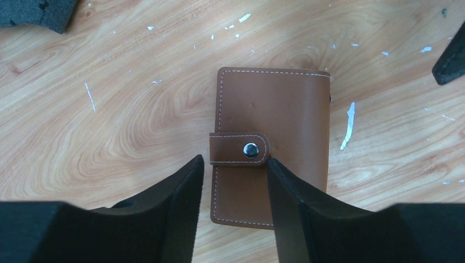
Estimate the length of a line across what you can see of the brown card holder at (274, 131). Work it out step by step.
Real span: about 10.4 cm
Edges: (266, 229), (271, 68)
Span in the image = sqrt((271 - 266)^2 + (229 - 68)^2) = 161 px
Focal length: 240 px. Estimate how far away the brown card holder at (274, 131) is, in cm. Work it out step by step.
Depth = focal length * real span / span in the image = 240 * 10.4 / 161 = 15.5 cm
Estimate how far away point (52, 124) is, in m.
0.188
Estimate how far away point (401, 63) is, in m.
0.160
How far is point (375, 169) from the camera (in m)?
0.167
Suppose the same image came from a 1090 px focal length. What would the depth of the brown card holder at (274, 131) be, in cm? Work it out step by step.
Depth = focal length * real span / span in the image = 1090 * 10.4 / 161 = 70.4 cm
